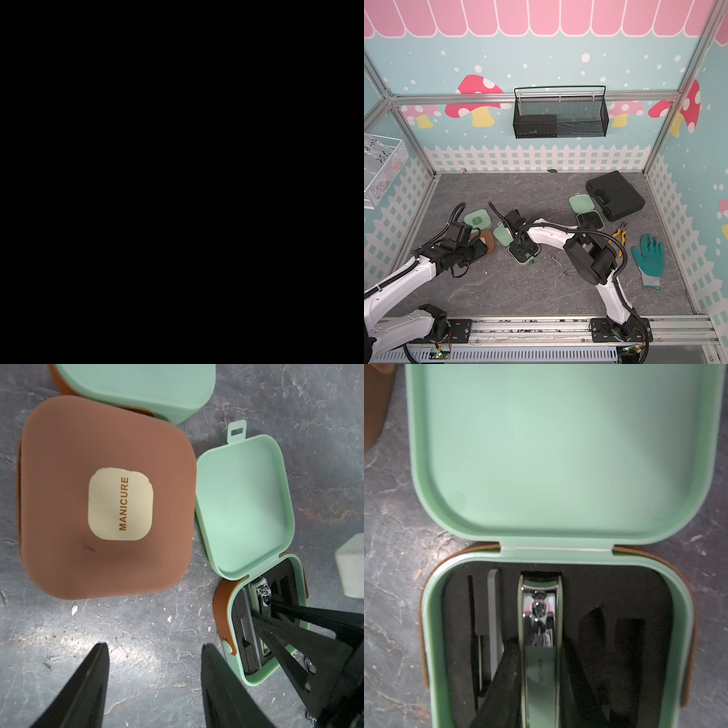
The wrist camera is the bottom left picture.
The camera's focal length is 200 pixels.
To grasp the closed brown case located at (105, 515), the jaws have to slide left.
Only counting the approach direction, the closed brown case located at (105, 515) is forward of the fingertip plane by 5.1 centimetres.
